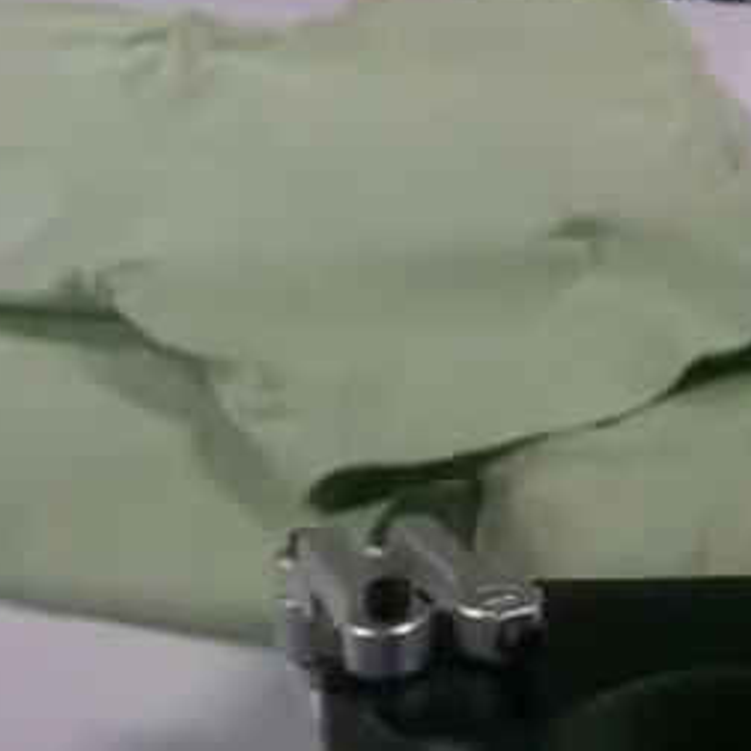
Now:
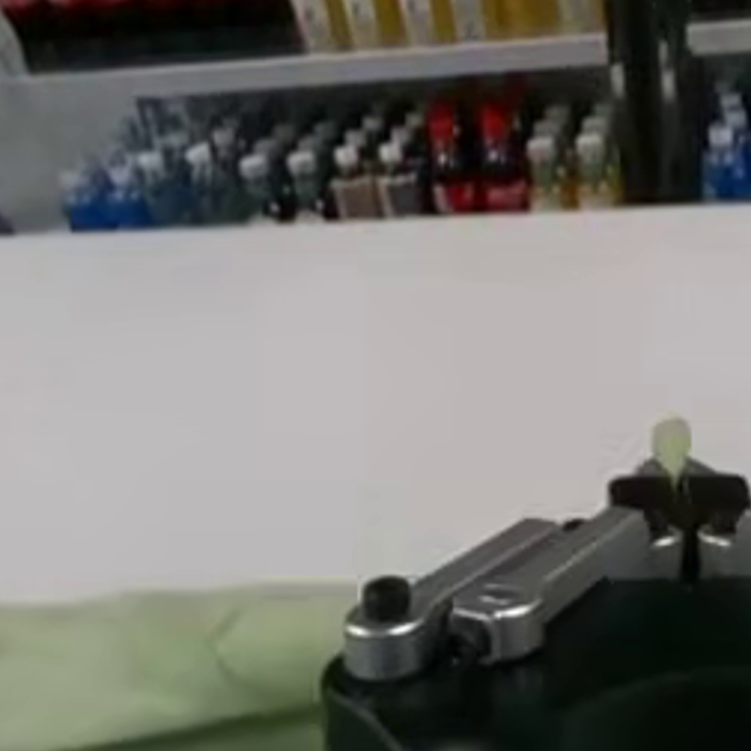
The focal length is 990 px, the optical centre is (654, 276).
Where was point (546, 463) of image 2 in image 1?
[350, 185]
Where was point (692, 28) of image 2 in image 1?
out of view
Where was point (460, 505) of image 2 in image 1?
[237, 211]
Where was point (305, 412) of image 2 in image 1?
[77, 111]
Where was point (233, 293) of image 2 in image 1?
[26, 0]
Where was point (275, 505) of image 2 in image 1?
[13, 188]
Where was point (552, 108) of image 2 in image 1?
out of view
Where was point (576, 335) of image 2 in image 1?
[415, 80]
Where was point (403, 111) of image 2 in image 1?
out of view
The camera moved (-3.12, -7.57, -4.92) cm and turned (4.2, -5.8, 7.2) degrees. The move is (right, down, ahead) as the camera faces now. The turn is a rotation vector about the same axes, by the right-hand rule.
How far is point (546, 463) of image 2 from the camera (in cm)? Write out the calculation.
Match in image 1: (350, 185)
Lens distortion: small
With the camera's turn undone = (350, 185) rotated by (-4.2, 5.8, -7.2) degrees = (453, 291)
Disparity in y = 291 - 463 = -172 px
Pixels from centre = 291 - 276 = 15 px
Depth = (focal length · move down - pixels from centre · move ahead) / disparity = (990 · (-7.57) - 15 · (-4.92)) / (-172) = (-7494.3 - (-73.8)) / (-172) = -7420.5 / (-172) = 43.1 cm
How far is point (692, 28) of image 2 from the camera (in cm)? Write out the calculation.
Match in image 1: out of view, so can't triangulate
Depth ≈ 126.3 cm
